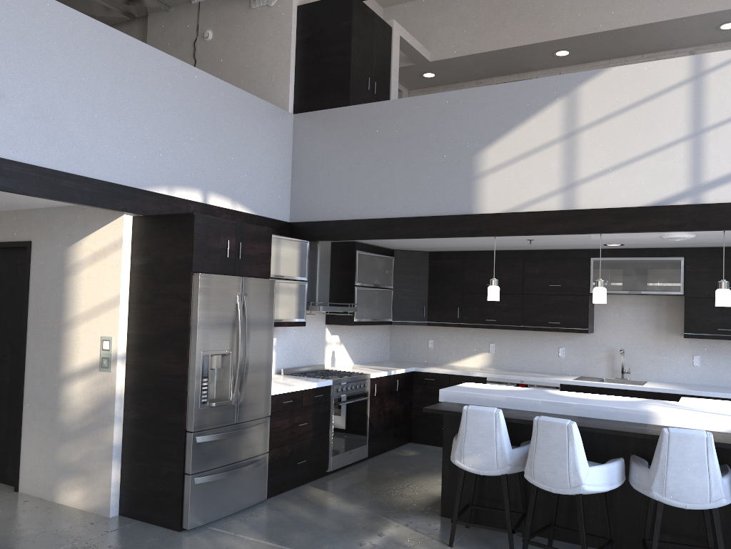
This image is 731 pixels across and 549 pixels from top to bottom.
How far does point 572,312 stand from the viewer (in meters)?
6.91

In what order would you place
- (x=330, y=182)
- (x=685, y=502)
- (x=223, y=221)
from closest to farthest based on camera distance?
1. (x=685, y=502)
2. (x=223, y=221)
3. (x=330, y=182)

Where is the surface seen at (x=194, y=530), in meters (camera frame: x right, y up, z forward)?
(-1.18, -1.69, 4.36)

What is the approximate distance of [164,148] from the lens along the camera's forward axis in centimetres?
494

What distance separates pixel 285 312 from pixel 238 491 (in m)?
1.67

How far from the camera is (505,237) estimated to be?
609cm

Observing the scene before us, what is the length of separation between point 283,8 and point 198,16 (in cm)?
119

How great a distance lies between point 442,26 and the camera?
25.3 ft

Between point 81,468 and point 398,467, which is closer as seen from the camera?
point 81,468

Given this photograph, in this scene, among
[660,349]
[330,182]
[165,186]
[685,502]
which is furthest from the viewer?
[660,349]

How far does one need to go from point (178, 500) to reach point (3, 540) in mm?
1092

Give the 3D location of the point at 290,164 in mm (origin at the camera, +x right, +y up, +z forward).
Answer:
(-752, 1203, 6379)

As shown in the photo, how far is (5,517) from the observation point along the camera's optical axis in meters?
4.47

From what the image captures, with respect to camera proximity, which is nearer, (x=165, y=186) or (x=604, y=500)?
(x=604, y=500)

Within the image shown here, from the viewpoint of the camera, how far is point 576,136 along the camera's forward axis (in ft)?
16.5

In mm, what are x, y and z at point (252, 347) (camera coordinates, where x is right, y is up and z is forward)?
(-863, -484, 4830)

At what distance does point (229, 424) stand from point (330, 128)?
3058mm

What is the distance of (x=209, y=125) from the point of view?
211 inches

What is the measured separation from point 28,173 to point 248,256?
1588mm

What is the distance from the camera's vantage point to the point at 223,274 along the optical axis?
4.64 meters

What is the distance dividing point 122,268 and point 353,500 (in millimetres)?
2564

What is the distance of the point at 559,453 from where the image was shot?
12.3ft
